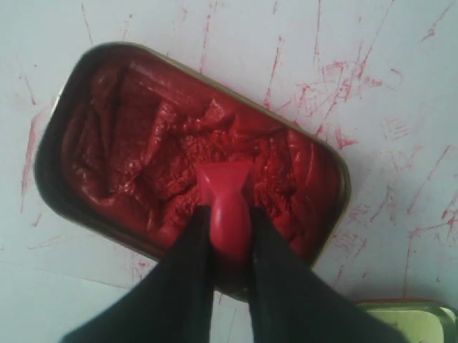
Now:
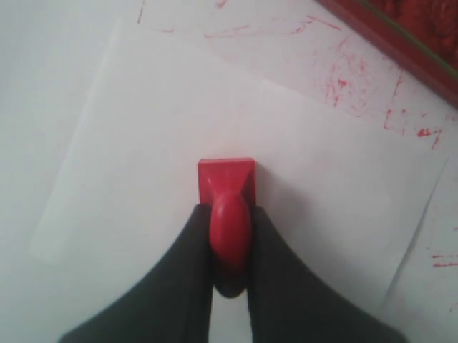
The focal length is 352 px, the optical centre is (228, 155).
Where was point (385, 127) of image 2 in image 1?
hidden
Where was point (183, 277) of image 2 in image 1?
on the gripper
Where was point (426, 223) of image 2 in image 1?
out of view
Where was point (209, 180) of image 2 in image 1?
moved
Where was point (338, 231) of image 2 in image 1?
out of view
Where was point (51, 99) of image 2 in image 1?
out of view
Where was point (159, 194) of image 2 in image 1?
out of view
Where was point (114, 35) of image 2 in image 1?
out of view
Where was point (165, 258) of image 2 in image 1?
on the gripper
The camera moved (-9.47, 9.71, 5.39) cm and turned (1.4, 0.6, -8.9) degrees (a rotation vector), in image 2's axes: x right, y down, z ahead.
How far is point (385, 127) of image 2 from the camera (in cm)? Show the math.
Match in image 1: hidden, so can't triangulate
Estimated depth: about 13.5 cm
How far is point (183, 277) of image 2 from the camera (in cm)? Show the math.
Match in image 1: it moves with the camera, so can't triangulate
Estimated depth: about 8.1 cm
